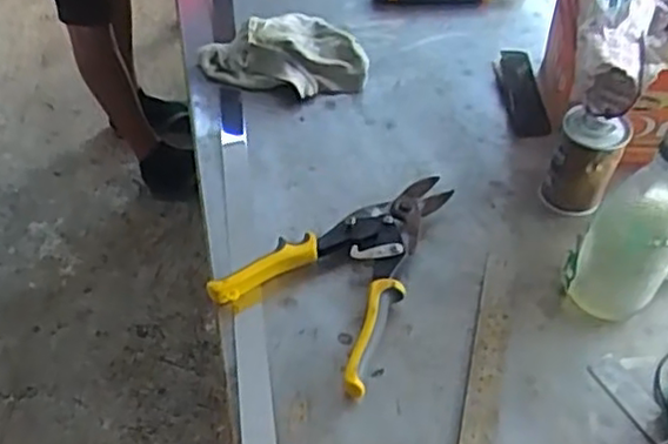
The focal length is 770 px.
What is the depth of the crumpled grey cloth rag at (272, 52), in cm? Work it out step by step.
Opposite edges: (199, 50), (367, 79)
Real size: about 18.6 cm
Size in pixels = sqrt((367 - 199)^2 + (79 - 50)^2) = 170 px
Distance = focal length * real size / size in pixels = 770 * 18.6 / 170 = 84.2 cm
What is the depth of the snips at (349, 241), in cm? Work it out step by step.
Opposite edges: (208, 293), (452, 190)
Real size: about 23.2 cm
Size in pixels = sqrt((452 - 208)^2 + (293 - 190)^2) = 265 px
Distance = focal length * real size / size in pixels = 770 * 23.2 / 265 = 67.4 cm
